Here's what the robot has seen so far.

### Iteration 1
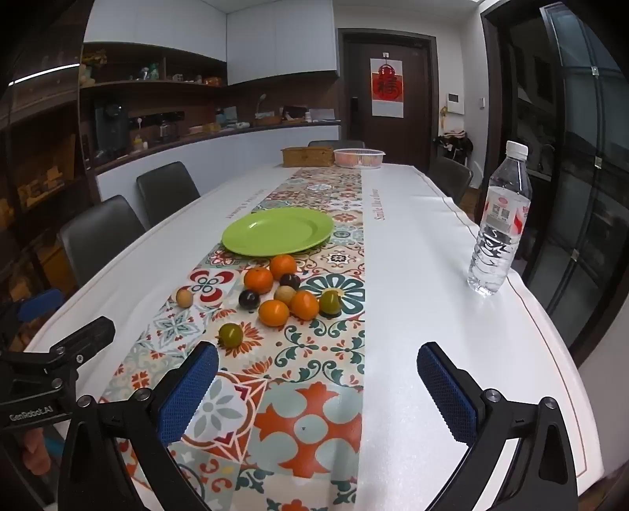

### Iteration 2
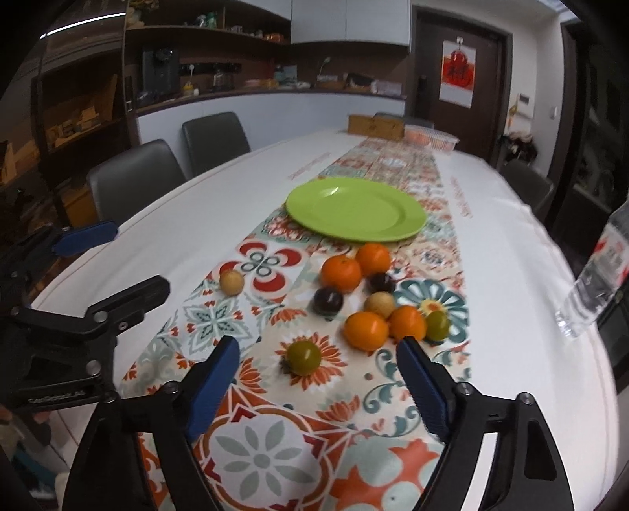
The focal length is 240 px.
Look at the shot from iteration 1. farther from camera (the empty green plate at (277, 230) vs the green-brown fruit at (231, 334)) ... empty green plate
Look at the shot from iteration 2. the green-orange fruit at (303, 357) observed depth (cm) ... 17
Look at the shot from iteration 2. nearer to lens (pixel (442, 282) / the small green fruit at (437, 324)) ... small green fruit at (437, 324)
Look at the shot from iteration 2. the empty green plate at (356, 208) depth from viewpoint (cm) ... 38
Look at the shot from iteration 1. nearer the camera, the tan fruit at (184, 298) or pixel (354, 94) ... tan fruit at (184, 298)
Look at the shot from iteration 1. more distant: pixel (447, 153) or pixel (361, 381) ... pixel (447, 153)
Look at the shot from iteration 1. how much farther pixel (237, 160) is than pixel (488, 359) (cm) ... 167
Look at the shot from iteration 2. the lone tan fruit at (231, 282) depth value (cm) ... 23
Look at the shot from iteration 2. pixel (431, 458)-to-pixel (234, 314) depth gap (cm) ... 10
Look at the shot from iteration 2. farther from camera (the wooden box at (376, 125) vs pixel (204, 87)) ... pixel (204, 87)
